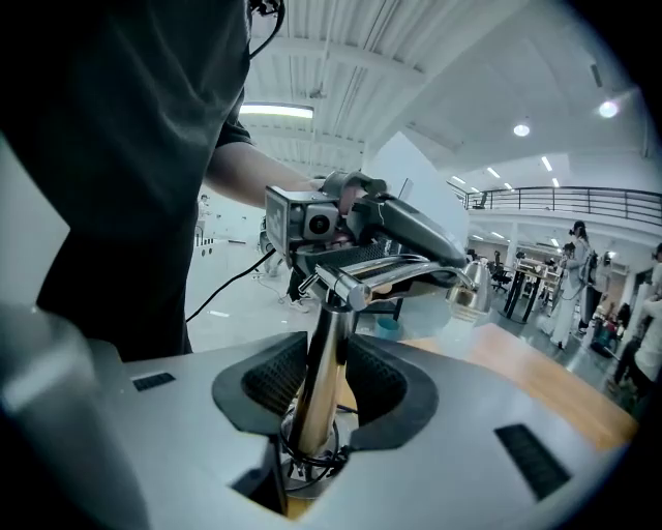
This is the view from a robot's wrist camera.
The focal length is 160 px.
Operator: How far away from the viewer does pixel (258,126) sit?
Robot: 2.34 metres
Operator: In the actual world, pixel (371,130) is how far from pixel (438,182)?
Robot: 2.37 metres
Operator: Which of pixel (344,142) and pixel (371,130) is the camera farther from?
Robot: pixel (344,142)
Operator: What's the distance from my viewpoint to pixel (357,127)?
Robot: 2.17 metres
Operator: Please report the distance between the lens and pixel (289,130).
Robot: 2.46 metres
Operator: Of pixel (380,122) and pixel (438,182), which has the smaller depth?
Robot: pixel (380,122)
